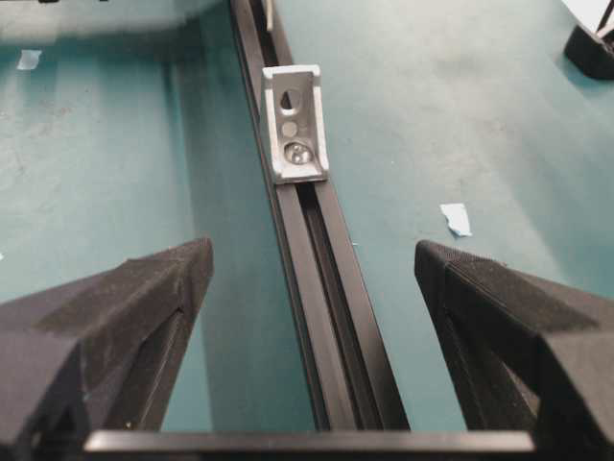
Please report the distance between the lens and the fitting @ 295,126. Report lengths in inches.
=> 7.7 in or so.
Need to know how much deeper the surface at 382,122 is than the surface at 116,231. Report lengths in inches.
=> The surface at 382,122 sits 2.3 in further back.
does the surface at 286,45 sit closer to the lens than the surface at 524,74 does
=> Yes.
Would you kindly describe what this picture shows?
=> A robot's or hand-held gripper's two dark fingers are open over a green surface, with a silver bracket on a long dark grooved rail between and beyond them.
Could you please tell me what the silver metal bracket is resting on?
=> A dark grooved rail
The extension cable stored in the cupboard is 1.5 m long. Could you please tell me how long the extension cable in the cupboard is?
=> The extension cable in the cupboard is 1.5 m long.
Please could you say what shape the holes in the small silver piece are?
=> Round
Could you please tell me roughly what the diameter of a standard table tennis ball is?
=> About 40 mm
